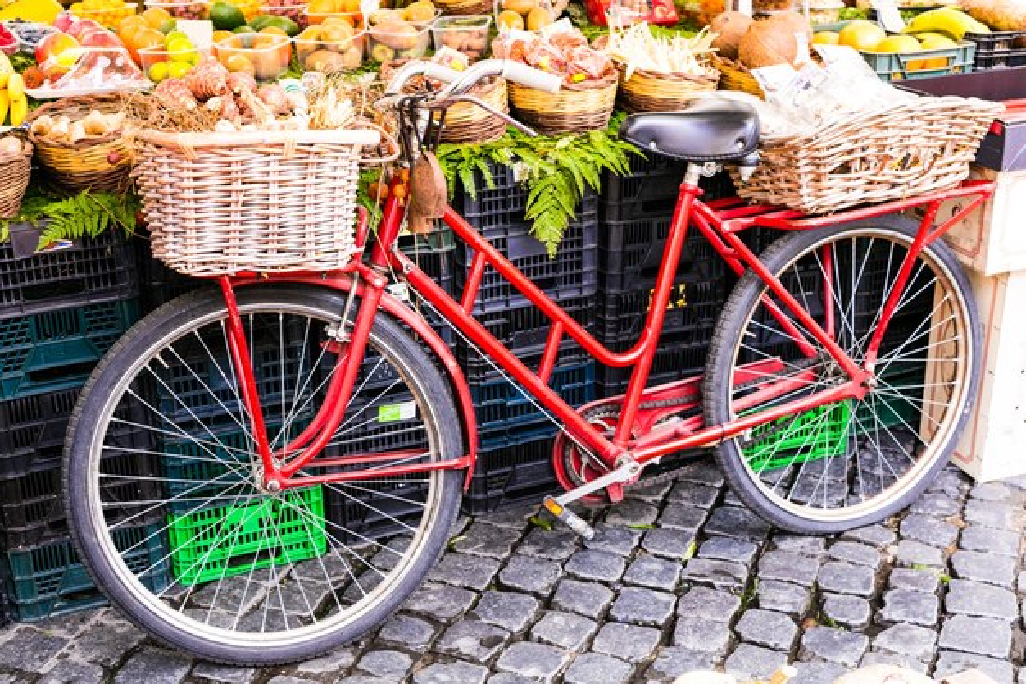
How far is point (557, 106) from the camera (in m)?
4.270
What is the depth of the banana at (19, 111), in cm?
394.5
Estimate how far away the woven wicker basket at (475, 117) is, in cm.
414.5
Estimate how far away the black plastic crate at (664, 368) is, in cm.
464.5
